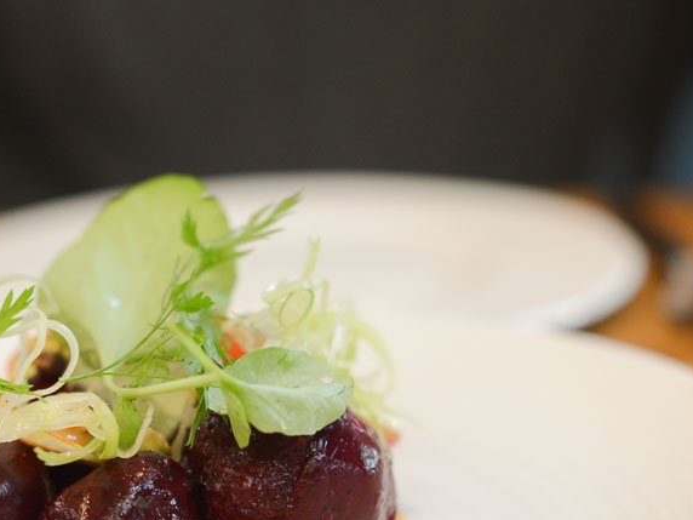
camera range to the dark red roasted beet at (298,483): 295 mm.
the white ceramic plate at (356,246) distance from viewpoint: 572 mm.
distance from camera to the spot at pixel (448,457): 347 mm.
